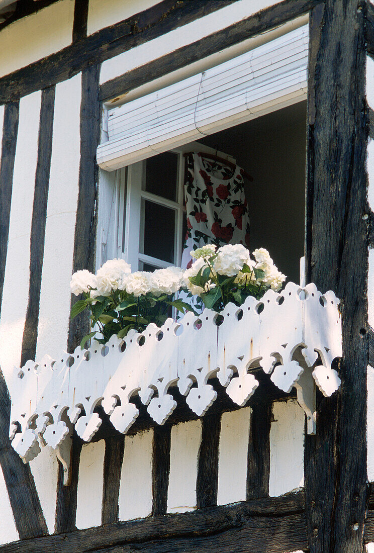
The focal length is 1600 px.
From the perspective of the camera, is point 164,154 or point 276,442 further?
point 164,154

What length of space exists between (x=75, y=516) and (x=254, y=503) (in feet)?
4.47

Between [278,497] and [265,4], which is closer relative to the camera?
[278,497]

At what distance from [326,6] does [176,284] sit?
4.54ft

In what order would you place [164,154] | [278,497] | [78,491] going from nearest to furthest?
[278,497], [78,491], [164,154]

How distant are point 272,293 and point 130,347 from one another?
0.95 metres

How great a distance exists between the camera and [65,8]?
9187 mm

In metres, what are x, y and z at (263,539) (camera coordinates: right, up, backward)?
(0.29, -0.99, -6.03)

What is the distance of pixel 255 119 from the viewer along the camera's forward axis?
10.9 m

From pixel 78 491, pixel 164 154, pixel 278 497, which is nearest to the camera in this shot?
pixel 278 497

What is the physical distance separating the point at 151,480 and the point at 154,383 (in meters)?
0.65

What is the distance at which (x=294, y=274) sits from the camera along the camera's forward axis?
37.6 feet

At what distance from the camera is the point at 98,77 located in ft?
28.1

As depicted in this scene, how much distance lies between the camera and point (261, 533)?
6.05 meters

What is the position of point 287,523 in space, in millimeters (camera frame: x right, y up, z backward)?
(373, -918, -5953)

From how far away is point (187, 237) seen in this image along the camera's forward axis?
333 inches

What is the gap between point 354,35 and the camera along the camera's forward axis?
6.73m

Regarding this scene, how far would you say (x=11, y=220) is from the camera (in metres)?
8.88

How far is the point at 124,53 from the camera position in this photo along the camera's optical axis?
842 centimetres

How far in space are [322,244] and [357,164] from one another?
36 cm

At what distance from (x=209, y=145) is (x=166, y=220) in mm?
1848

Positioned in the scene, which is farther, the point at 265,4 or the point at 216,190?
the point at 216,190

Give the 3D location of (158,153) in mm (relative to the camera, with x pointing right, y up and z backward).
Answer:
(-142, 614, -7988)
